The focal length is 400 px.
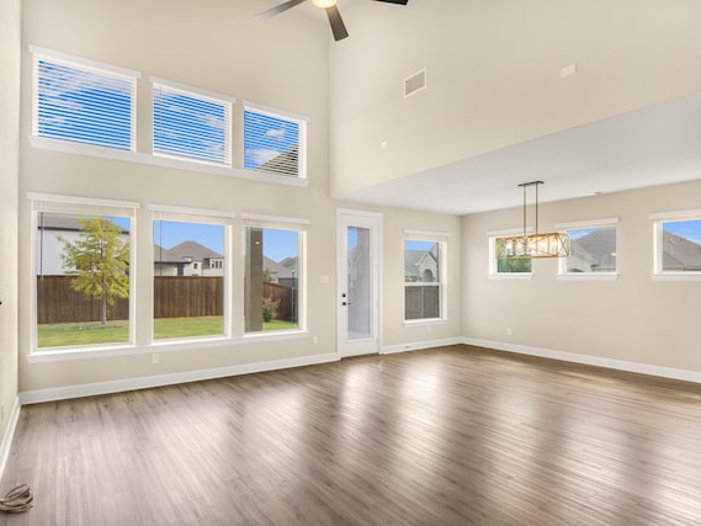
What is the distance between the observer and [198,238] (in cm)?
566

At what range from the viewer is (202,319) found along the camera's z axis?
18.6 feet

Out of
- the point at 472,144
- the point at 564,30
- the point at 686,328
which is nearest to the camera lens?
the point at 564,30

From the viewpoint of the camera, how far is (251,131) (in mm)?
6157

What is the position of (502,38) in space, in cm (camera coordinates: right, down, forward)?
(154, -228, 409)

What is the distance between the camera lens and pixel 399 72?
17.7 feet

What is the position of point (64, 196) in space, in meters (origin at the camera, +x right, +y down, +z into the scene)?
(-3.28, -0.76, 4.62)

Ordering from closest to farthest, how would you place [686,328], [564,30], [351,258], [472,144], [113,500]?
1. [113,500]
2. [564,30]
3. [472,144]
4. [686,328]
5. [351,258]

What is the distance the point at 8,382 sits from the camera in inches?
138

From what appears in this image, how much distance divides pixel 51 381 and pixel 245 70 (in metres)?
4.82

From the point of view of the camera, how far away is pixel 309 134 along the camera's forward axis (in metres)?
6.67

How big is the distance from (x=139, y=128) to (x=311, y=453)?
4484mm

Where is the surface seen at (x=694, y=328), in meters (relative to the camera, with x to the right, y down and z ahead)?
(4.59, 0.87, 5.39)

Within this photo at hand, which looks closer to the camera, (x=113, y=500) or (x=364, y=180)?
(x=113, y=500)

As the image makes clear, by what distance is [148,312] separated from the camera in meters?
5.17

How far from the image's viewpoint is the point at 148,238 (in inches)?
204

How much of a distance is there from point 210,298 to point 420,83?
406cm

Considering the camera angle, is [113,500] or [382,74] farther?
[382,74]

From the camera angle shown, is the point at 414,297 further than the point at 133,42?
Yes

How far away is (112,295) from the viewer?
16.5ft

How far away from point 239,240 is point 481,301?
198 inches

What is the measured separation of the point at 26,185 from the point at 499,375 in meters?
6.39

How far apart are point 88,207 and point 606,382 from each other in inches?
274
